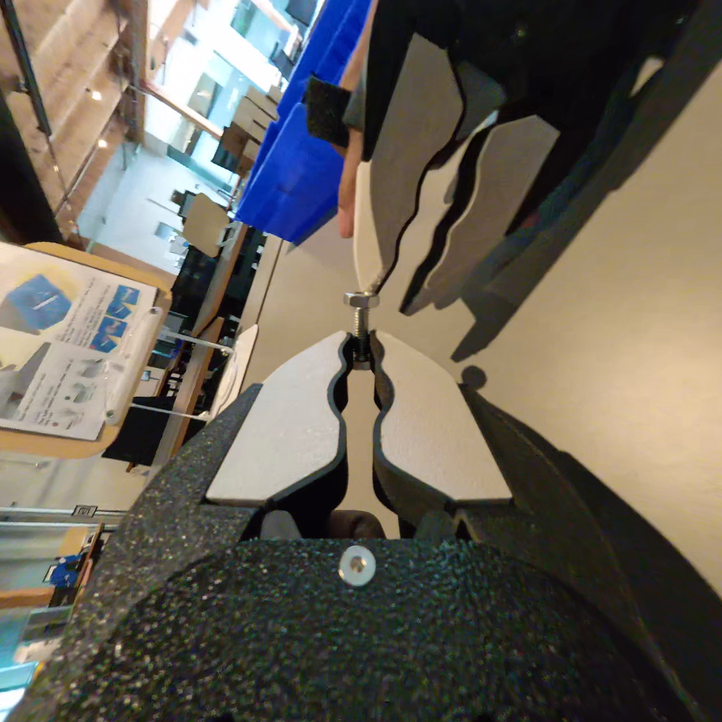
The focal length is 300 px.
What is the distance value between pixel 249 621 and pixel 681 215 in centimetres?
17.2

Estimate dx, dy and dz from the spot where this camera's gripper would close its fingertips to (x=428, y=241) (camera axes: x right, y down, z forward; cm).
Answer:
(5.0, -7.9, 8.2)

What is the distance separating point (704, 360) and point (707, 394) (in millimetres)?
11

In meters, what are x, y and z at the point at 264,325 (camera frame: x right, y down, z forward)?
(-0.168, -0.061, 0.529)

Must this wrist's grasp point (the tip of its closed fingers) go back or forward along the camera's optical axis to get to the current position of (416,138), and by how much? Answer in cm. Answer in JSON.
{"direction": "back", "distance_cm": 3.2}

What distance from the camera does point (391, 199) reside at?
0.392ft

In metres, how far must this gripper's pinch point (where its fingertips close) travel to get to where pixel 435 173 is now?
0.19

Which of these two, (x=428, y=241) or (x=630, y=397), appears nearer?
(x=630, y=397)

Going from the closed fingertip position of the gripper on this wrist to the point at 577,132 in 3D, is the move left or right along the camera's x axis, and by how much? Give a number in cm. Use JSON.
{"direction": "right", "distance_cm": 8.5}

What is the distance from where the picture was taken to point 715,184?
10.4 cm

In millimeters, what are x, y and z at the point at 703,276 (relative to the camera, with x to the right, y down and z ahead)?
(112, -28, 99)

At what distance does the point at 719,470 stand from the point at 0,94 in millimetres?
3945

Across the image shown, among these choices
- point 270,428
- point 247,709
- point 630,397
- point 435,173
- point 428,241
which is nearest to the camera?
point 247,709

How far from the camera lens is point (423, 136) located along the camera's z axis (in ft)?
0.37

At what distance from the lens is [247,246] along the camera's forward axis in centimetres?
197.4

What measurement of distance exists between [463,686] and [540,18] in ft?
0.56

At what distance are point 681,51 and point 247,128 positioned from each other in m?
2.90

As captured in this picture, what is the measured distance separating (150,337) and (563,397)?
632mm

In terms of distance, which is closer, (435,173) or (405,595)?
(405,595)

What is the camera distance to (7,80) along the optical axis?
3493 millimetres

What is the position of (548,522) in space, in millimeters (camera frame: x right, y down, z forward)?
(38, 32, 61)

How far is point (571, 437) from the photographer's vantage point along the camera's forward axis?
114 mm

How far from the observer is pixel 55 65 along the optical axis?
4.39m

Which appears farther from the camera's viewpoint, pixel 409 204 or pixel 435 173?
pixel 435 173

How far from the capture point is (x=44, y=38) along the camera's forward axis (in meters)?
3.65

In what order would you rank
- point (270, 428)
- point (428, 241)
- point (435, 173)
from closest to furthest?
point (270, 428) < point (428, 241) < point (435, 173)

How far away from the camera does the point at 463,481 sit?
0.07 meters
